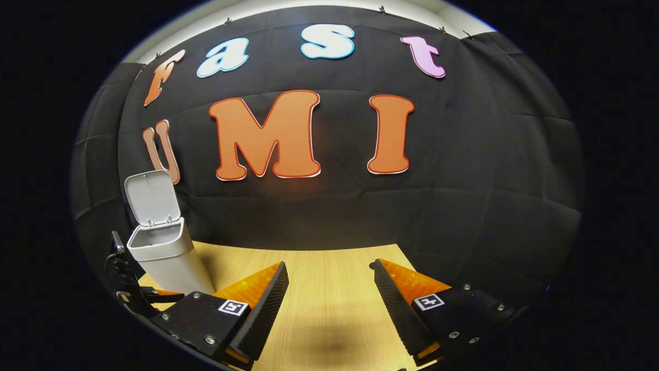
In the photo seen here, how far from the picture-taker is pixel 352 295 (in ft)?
1.580

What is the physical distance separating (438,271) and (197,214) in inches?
53.20

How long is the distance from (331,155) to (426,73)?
22.86 inches

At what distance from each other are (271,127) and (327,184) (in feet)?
0.963

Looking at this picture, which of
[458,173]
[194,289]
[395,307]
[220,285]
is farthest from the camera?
[458,173]

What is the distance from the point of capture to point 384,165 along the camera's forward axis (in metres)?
0.622

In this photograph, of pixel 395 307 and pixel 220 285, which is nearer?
pixel 395 307

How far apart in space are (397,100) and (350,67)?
0.717 feet

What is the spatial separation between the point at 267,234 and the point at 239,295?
64.3 centimetres

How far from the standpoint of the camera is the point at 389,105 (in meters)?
0.544

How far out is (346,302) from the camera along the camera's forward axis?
45.3cm

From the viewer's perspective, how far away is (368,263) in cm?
65.8

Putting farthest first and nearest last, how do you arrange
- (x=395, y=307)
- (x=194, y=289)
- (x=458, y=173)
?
1. (x=458, y=173)
2. (x=194, y=289)
3. (x=395, y=307)

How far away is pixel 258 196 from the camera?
608 mm

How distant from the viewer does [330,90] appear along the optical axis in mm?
509

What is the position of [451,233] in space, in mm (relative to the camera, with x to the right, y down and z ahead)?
(653, 289, 741)

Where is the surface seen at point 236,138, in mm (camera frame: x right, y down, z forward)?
(-314, -184, 517)

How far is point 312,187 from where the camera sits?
0.619m

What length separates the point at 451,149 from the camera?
2.041 feet

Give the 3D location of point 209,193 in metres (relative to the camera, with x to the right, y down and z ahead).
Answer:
(-0.476, 0.034, 0.584)

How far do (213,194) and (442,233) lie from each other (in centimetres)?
109.6

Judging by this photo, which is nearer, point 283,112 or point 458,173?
point 283,112
